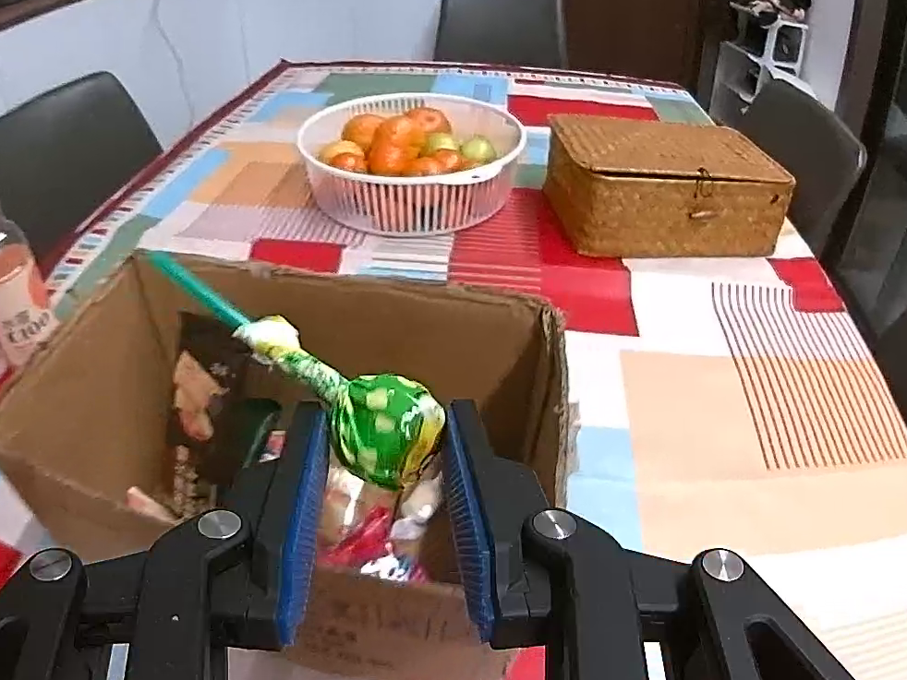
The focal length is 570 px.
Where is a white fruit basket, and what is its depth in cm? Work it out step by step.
Position in the image: (378, 205)
Edges: (305, 164), (518, 164)
Span in pixels = 518 - 305 = 213 px
Actual span: about 21.6 cm
Depth = focal length * actual span / span in pixels = 570 * 21.6 / 213 = 57.8 cm
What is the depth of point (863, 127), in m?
1.352
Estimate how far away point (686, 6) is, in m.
2.004
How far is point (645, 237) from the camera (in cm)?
52.0
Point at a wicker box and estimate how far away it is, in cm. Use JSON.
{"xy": [630, 188], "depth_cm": 49.3}
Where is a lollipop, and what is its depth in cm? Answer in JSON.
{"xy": [383, 417], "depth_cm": 10.6}
